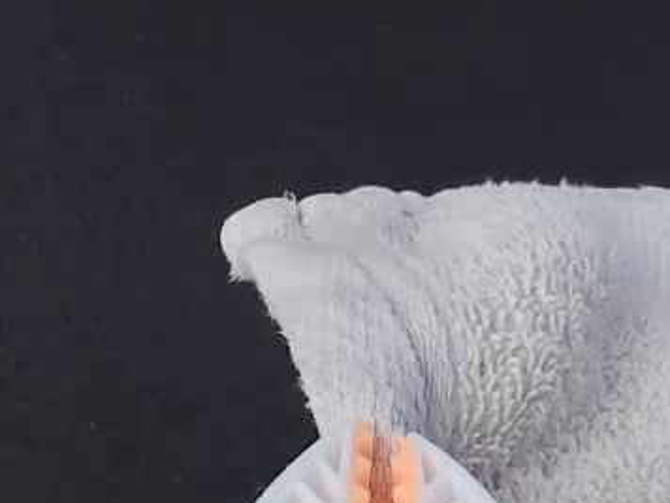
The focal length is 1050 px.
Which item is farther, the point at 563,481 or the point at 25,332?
the point at 25,332

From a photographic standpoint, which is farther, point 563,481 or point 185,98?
point 185,98

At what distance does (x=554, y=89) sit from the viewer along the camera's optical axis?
243 millimetres

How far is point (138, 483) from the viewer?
195mm

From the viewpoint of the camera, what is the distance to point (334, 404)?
0.429 ft

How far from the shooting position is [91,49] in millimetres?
240

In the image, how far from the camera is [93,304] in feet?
0.694

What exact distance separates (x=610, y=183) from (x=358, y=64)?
0.065 m

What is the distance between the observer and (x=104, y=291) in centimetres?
21.3

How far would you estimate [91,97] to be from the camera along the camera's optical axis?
0.234 metres

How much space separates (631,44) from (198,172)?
0.114 meters

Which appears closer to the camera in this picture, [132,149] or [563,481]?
[563,481]

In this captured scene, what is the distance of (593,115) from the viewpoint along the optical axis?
0.240 metres

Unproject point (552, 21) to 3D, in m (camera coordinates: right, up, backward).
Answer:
(0.054, 0.058, -0.252)

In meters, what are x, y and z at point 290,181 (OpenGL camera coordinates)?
(-0.010, 0.015, -0.227)

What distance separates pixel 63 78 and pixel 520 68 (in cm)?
11.0

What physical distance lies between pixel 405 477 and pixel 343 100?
0.139 metres

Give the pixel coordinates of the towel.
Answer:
[629, 372]
